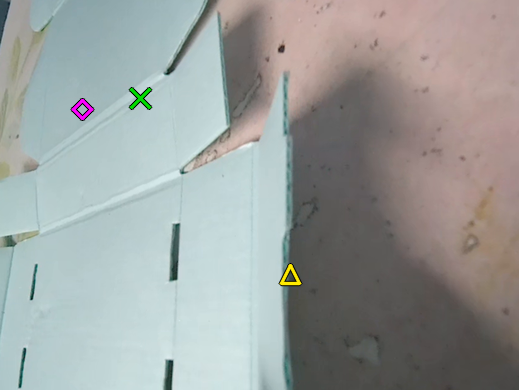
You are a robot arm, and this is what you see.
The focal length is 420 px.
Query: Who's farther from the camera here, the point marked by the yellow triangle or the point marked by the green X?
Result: point marked by the green X
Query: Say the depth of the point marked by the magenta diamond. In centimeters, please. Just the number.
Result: 22.7
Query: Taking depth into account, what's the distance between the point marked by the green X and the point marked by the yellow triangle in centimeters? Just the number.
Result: 10.6
